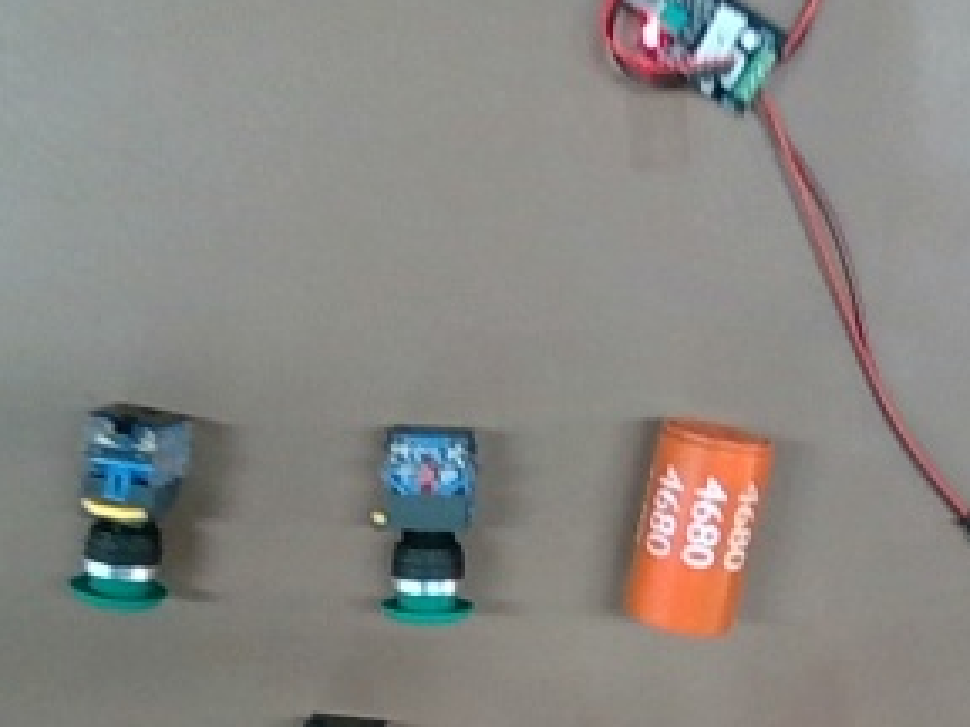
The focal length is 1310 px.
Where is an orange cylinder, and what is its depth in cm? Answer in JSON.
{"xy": [705, 486], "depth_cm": 50.1}
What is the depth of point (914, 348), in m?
0.533
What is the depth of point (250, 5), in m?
0.495
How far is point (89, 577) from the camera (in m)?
0.516
